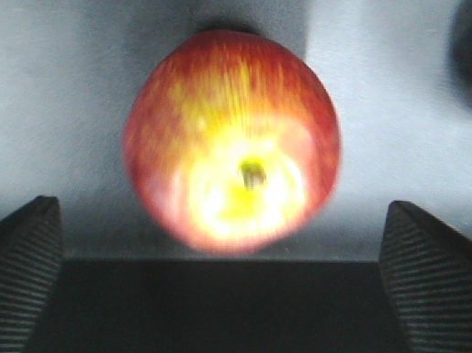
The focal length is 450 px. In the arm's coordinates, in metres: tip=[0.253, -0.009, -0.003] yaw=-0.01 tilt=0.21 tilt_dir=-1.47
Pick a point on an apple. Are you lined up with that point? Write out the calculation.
Apple: at (231, 143)
Where the gripper would land: (230, 194)
Error right in the image ≈ 0.000 m
Error up in the image ≈ 0.016 m
Image right, in the arm's axes = (cos(yaw), sin(yaw)) = (cos(-0.01), sin(-0.01)) = (1.000, -0.010)
Image up, in the arm's axes = (-sin(yaw), cos(yaw)) = (0.010, 1.000)
Move = error right · image right + error up · image up = 0.000 · (1.000, -0.010) + 0.016 · (0.010, 1.000) = (0.000, 0.016) m
Goal = tip + move = (0.253, -0.009) + (0.000, 0.016) = (0.253, 0.007) m
Distance to move = √(0.000² + 0.016²) = 0.016 m
Lined up (within 0.02 m)? 0.016 < 0.02, so yes
